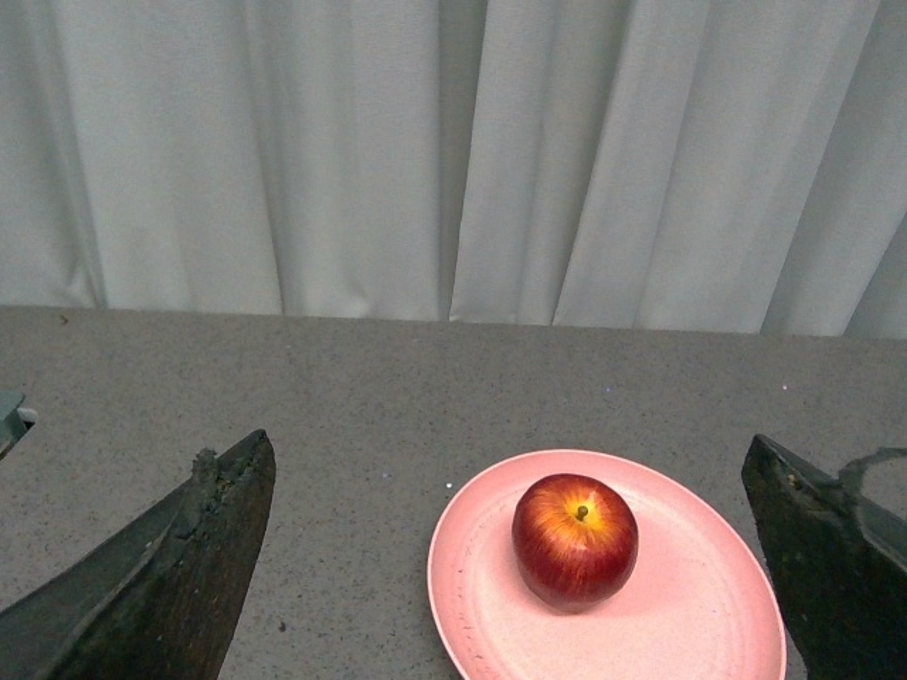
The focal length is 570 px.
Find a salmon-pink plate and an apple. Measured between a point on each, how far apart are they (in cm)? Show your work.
Salmon-pink plate: at (695, 615), depth ≈ 37.0 cm
Apple: at (574, 531), depth ≈ 34.2 cm
Gap in the image plane ≈ 10.8 cm
Depth gap = 37.0 - 34.2 = 2.8 cm
Distance = √(gap in the image plane² + depth gap²) = √(10.8² + 2.8²) = 11.2 cm
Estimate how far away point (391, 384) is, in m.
0.575
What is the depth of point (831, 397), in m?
0.605
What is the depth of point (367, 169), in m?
0.583
